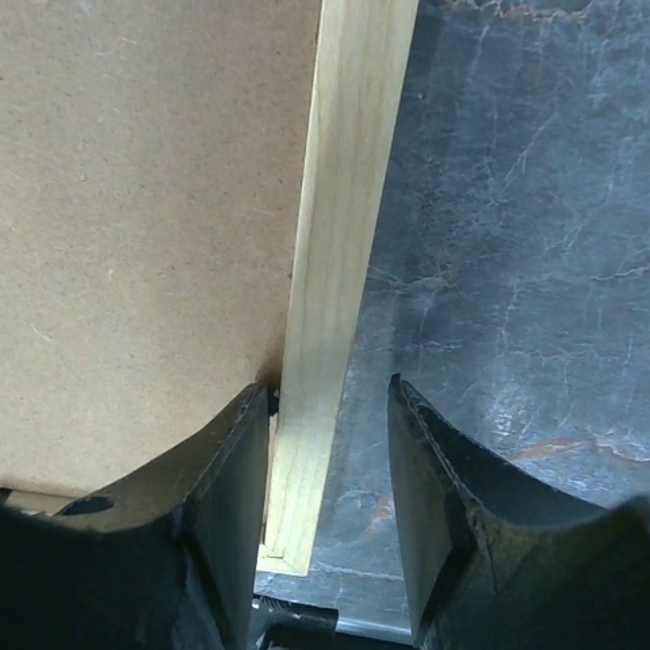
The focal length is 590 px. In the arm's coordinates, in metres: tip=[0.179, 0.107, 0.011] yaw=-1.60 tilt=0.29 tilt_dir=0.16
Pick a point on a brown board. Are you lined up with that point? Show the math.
Brown board: pixel (31, 172)
Going straight down, the gripper lands at: (328, 393)
Offset right in the picture ≈ -0.062 m
Offset up in the picture ≈ 0.055 m
Picture right, in the arm's axes = (cos(yaw), sin(yaw)) = (cos(-1.60), sin(-1.60)) = (-0.029, -1.000)
Picture up, in the arm's axes = (-sin(yaw), cos(yaw)) = (1.000, -0.029)
Move = offset right · picture right + offset up · picture up = -0.062 · (-0.029, -1.000) + 0.055 · (1.000, -0.029) = (0.057, 0.060) m
New position = tip + move = (0.179, 0.107) + (0.057, 0.060) = (0.236, 0.167) m
Length of the move = √(0.057² + 0.060²) = 0.083 m
Lined up (within 0.02 m)? 0.083 ≥ 0.02, so no
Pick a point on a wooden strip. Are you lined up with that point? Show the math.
Wooden strip: pixel (363, 39)
Going straight down, the gripper lands at: (328, 393)
Offset right in the picture ≈ 0.007 m
Offset up in the picture ≈ 0.082 m
Picture right, in the arm's axes = (cos(yaw), sin(yaw)) = (cos(-1.60), sin(-1.60)) = (-0.029, -1.000)
Picture up, in the arm's axes = (-sin(yaw), cos(yaw)) = (1.000, -0.029)
Move = offset right · picture right + offset up · picture up = 0.007 · (-0.029, -1.000) + 0.082 · (1.000, -0.029) = (0.082, -0.009) m
New position = tip + move = (0.179, 0.107) + (0.082, -0.009) = (0.261, 0.098) m
Length of the move = √(0.082² + (-0.009)²) = 0.082 m
Lined up (within 0.02 m)? 0.082 ≥ 0.02, so no
